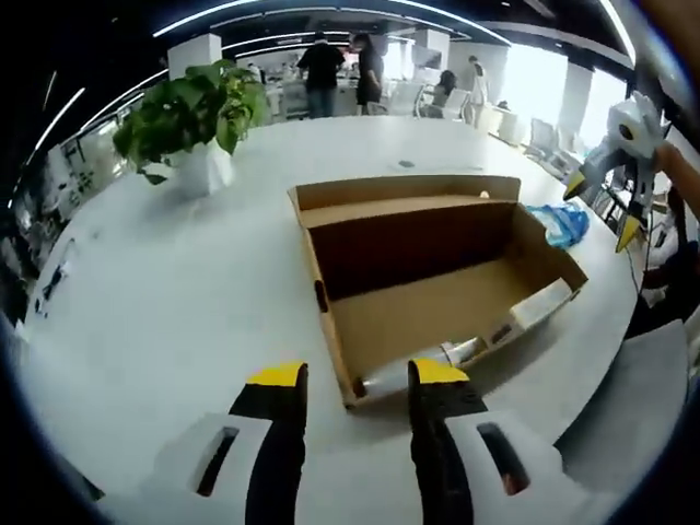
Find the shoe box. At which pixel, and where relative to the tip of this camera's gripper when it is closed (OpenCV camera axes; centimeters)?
[438,279], offset (10.3, -2.7, 15.5)

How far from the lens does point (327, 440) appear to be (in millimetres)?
155

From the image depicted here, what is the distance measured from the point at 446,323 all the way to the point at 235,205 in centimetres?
41.0

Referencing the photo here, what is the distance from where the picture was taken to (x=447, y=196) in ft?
1.297

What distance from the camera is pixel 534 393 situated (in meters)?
0.170

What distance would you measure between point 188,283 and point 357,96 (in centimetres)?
285.1

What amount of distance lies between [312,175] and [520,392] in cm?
51.6

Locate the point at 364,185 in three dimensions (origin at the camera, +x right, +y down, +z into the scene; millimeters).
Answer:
(10, -120, 356)

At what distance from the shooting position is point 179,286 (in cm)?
25.8

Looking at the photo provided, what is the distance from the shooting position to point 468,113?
2710 mm

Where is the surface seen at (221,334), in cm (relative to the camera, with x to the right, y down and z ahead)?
(-15.5, 8.3, 21.8)

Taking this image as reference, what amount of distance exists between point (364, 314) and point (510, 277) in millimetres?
219

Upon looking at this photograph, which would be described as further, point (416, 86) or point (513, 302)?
point (416, 86)

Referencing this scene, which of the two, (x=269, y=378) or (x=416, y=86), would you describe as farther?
(x=416, y=86)

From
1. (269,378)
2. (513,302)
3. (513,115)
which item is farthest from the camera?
(513,115)

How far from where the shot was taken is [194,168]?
365 mm

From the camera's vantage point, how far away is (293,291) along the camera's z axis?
0.264 meters

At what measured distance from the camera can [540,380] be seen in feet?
0.587

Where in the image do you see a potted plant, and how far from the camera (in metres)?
[191, 120], 0.274 metres
